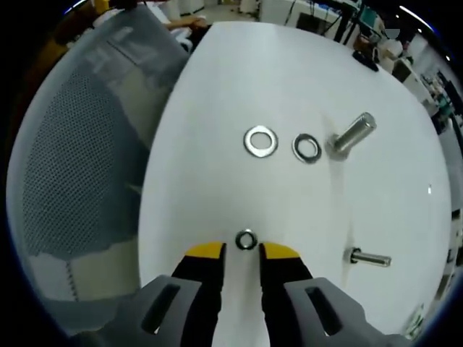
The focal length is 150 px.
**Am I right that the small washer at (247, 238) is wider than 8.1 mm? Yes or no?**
Yes.

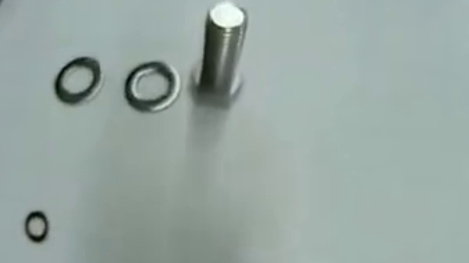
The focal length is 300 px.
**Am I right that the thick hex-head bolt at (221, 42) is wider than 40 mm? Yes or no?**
No.

